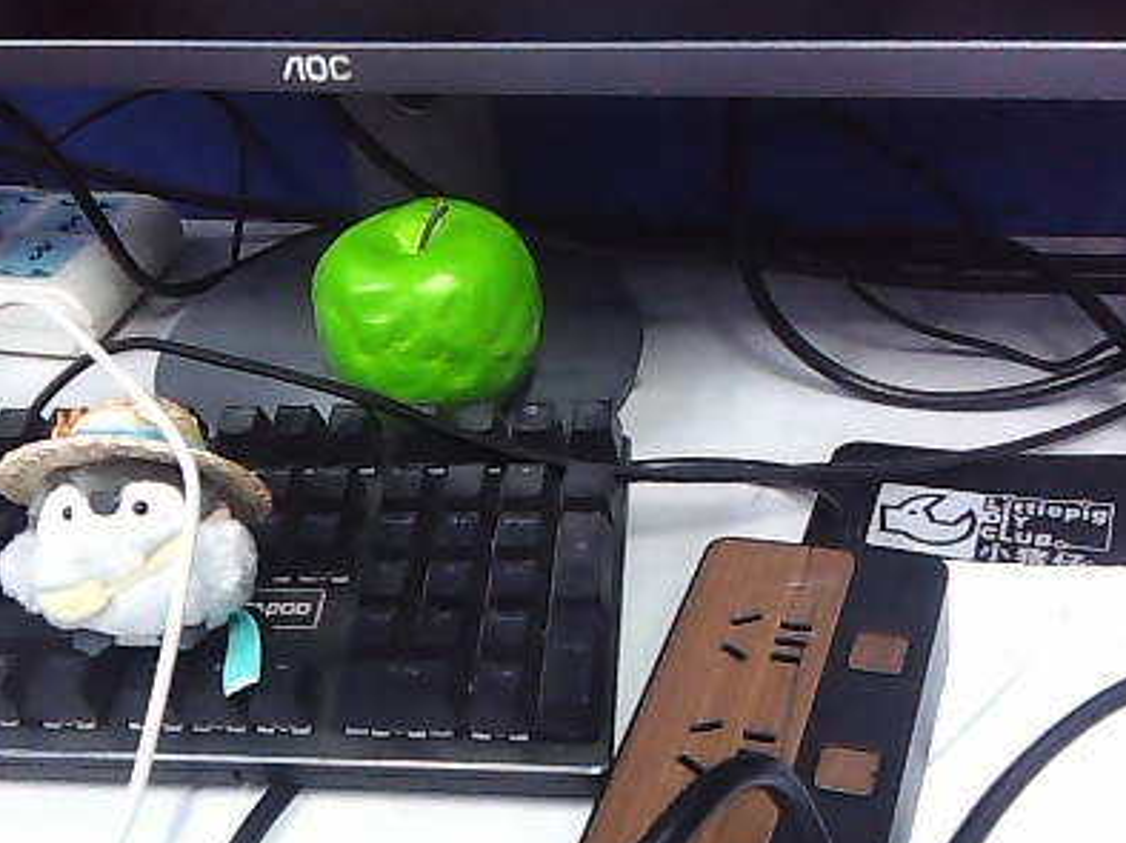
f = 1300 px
From this photo, how wide is the green apple?
7.8 cm.
Range to the green apple?
43.2 cm.
